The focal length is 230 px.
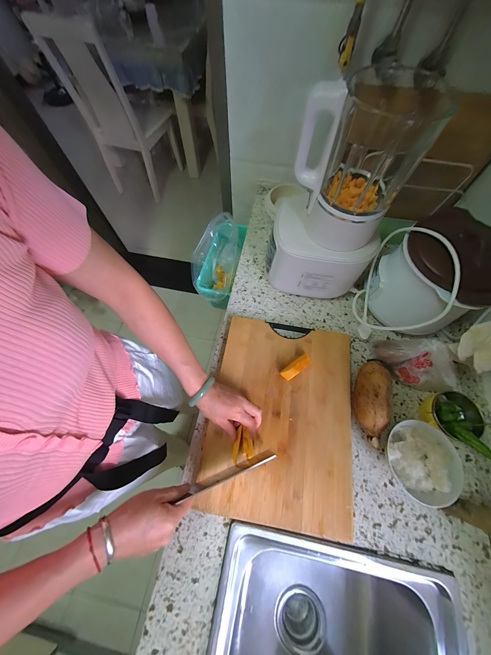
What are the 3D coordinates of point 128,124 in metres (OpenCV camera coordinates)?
(-0.721, -1.248, 1.391)

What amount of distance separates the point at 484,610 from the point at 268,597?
41.0 cm

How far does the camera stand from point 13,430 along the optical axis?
0.171m

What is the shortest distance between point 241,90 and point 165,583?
112.4 cm

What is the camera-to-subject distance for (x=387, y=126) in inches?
14.49

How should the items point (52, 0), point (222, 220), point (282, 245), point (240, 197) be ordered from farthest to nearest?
point (52, 0), point (240, 197), point (222, 220), point (282, 245)

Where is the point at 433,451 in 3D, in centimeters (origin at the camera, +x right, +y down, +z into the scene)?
(35.1, 23.1, 42.2)

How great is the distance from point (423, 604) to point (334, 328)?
51.5cm

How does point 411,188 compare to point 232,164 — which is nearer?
point 411,188

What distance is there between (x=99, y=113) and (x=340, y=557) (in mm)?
2232

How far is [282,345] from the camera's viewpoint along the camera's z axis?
543mm

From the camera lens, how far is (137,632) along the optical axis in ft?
2.856

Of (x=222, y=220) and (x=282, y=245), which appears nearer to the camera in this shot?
(x=282, y=245)

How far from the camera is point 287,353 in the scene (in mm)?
535

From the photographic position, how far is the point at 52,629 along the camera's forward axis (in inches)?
34.26

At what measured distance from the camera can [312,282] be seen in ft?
1.790

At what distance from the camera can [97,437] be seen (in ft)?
0.960

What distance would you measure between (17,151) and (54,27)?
67.03 inches

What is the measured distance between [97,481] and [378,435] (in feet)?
1.606

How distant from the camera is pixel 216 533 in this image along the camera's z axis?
415mm

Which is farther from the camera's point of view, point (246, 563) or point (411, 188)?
point (411, 188)

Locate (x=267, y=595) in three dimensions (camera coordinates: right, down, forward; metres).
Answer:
(0.051, 0.629, 0.530)

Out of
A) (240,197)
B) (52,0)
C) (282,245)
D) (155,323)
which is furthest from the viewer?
(52,0)
